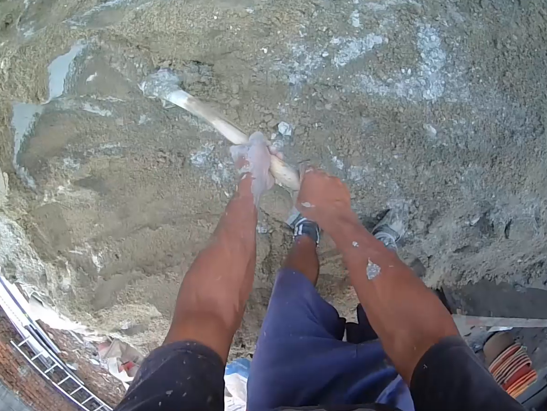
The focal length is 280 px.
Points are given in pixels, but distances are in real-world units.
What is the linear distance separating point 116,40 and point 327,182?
2.047 feet

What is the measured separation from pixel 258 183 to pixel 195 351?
11.54 inches

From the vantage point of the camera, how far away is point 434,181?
68.4cm

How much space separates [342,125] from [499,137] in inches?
18.22

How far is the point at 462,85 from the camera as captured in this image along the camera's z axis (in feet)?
1.786

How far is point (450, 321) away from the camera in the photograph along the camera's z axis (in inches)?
9.32

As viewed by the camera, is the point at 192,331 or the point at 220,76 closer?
the point at 192,331

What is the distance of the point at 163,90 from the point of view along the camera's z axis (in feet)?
2.050

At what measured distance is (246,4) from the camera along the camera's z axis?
1.877 feet

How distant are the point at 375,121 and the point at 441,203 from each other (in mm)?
301

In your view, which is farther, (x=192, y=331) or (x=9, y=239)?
(x=9, y=239)

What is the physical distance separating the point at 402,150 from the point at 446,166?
5.31 inches

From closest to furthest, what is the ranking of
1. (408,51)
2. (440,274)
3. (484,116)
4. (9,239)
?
(484,116) → (408,51) → (9,239) → (440,274)

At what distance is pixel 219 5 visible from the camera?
1.825 feet

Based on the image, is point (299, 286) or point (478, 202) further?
point (478, 202)

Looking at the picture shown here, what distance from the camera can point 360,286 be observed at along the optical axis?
1.077 ft

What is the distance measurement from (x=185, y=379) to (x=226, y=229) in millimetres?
219

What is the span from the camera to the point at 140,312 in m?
0.803

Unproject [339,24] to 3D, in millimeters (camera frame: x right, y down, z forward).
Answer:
(177, -470, 603)

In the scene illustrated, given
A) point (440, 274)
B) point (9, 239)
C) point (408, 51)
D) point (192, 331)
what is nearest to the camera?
point (192, 331)

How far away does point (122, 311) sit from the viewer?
0.761 meters

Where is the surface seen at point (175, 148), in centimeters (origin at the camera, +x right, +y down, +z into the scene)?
(-31.9, -19.0, 87.0)

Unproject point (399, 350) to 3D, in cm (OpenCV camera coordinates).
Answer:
(14.3, 15.8, 25.9)
